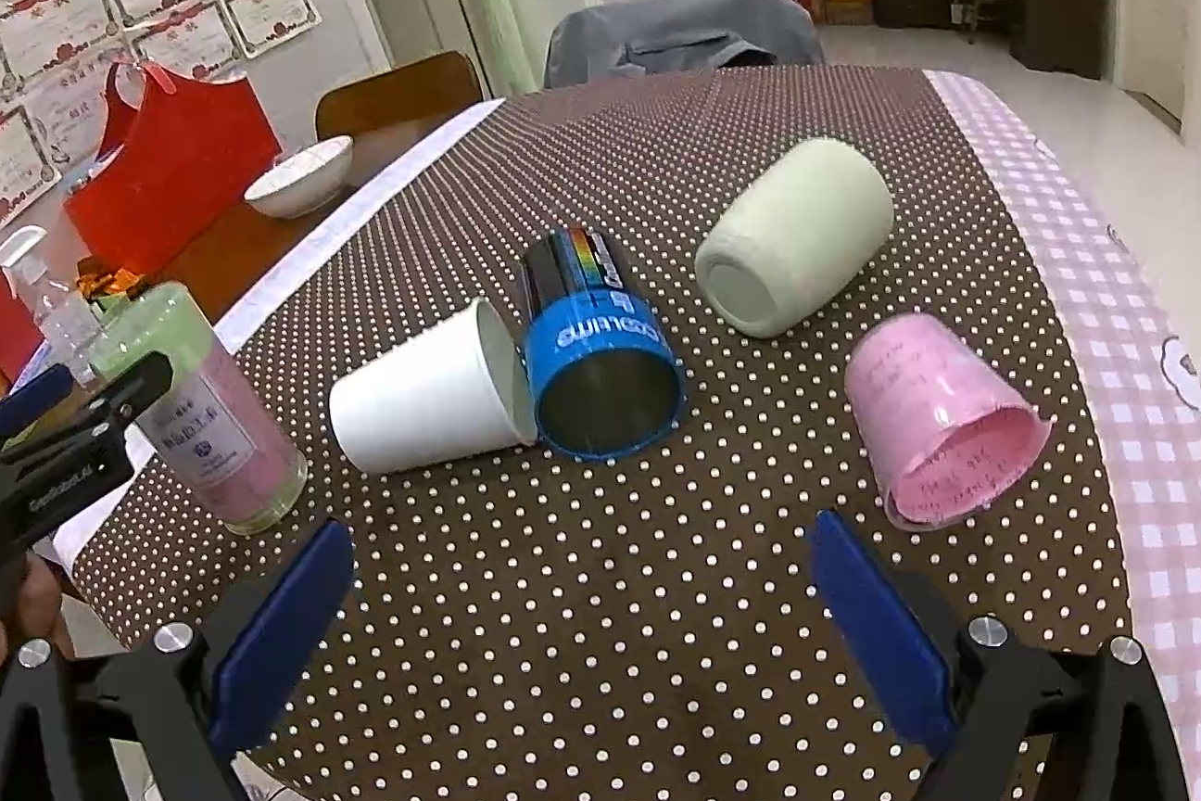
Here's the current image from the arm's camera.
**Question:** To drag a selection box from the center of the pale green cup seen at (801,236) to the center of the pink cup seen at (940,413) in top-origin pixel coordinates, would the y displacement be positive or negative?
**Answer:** positive

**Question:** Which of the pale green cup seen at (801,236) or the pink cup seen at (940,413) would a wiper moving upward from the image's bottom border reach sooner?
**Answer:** the pink cup

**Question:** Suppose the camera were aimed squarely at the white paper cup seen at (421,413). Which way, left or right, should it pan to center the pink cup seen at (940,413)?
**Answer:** right

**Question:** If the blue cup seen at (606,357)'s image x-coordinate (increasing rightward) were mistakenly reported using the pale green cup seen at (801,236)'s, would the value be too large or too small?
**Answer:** too large

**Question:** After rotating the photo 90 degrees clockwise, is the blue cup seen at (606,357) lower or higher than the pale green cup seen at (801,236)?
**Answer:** higher

